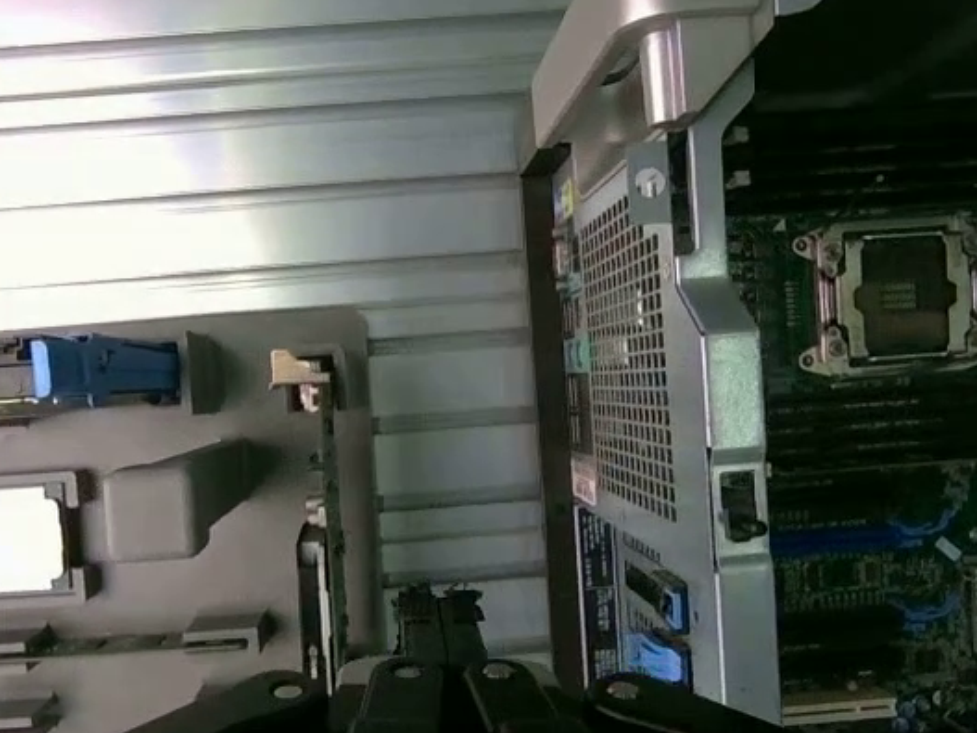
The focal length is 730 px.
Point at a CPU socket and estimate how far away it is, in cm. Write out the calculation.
Location: (900, 284)
Edges: (889, 221), (897, 371)
Apparent span = sqrt((897 - 889)^2 + (371 - 221)^2) = 150 px
Real span: about 7.3 cm
Distance from the camera = focal length * real span / apparent span = 730 * 7.3 / 150 = 35.5 cm
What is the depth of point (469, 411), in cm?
36.7
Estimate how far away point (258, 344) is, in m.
0.362
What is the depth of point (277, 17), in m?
0.360
